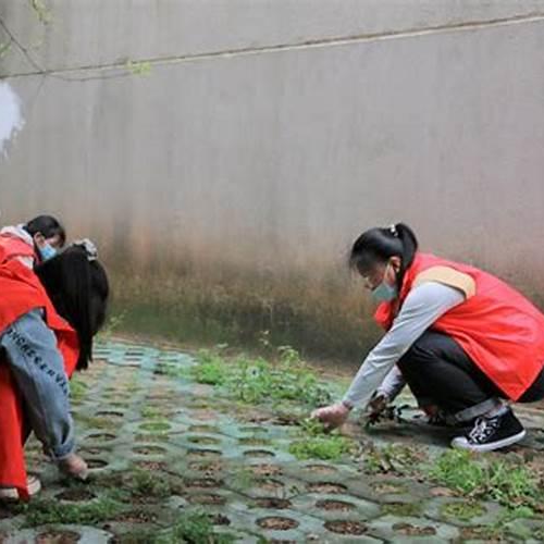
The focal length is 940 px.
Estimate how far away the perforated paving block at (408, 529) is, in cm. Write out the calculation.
Opposite edges: (371, 529), (457, 529)
Real size ≈ 24.3 cm
Size in pixels = 457 − 371 = 86 px
Distance from the camera = focal length × real size / size in pixels = 940 × 24.3 / 86 = 265.6 cm
